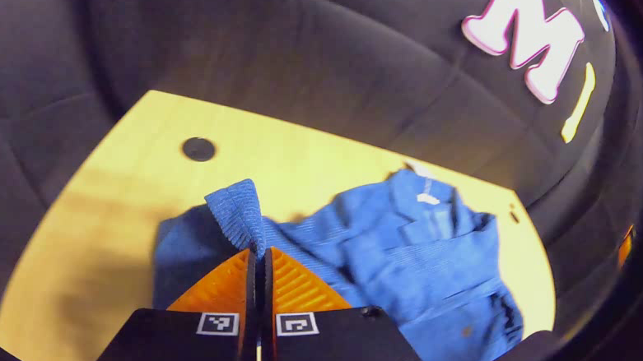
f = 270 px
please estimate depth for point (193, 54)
About 0.342 m.
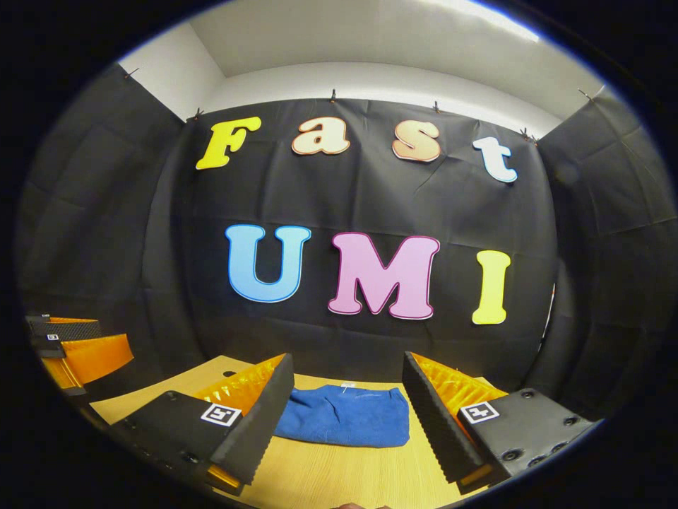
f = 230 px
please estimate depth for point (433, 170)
About 0.753 m.
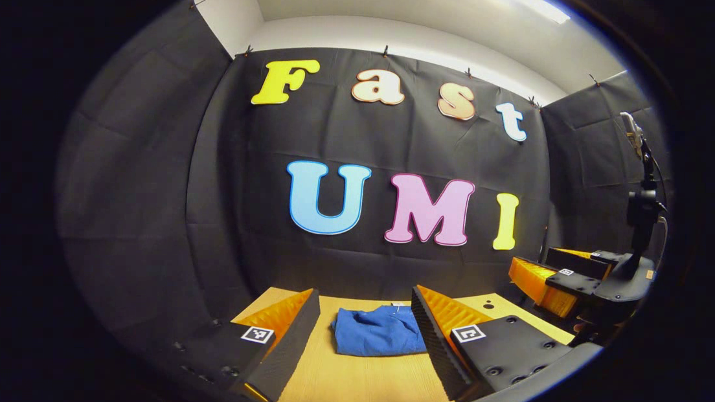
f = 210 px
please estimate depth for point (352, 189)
About 0.738 m.
